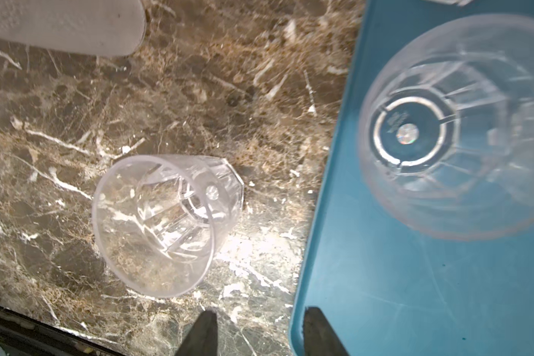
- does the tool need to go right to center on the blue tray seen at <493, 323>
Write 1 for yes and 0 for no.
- 1
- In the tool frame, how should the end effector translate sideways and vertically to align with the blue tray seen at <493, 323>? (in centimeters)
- Right 17.9 centimeters, down 9.4 centimeters
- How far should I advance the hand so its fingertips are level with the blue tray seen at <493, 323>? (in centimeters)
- Approximately 6.8 centimeters
